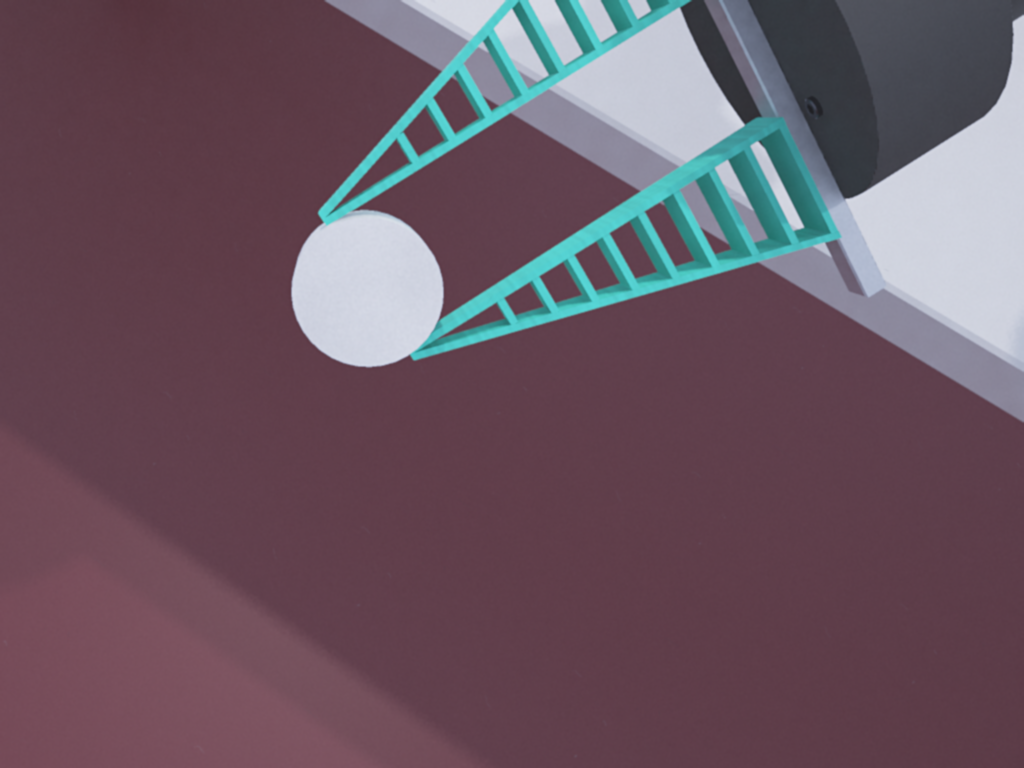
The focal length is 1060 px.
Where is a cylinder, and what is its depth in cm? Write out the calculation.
Location: (367, 289)
Endpoints: (311, 235), (420, 344)
Apparent size = √((420 − 311)² + (344 − 235)²) = 154 px
Real size ≈ 3.3 cm
Depth = focal length × real size / apparent size = 1060 × 3.3 / 154 = 22.7 cm
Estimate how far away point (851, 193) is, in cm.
24.2
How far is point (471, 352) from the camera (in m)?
1.070
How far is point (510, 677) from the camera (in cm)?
94.0
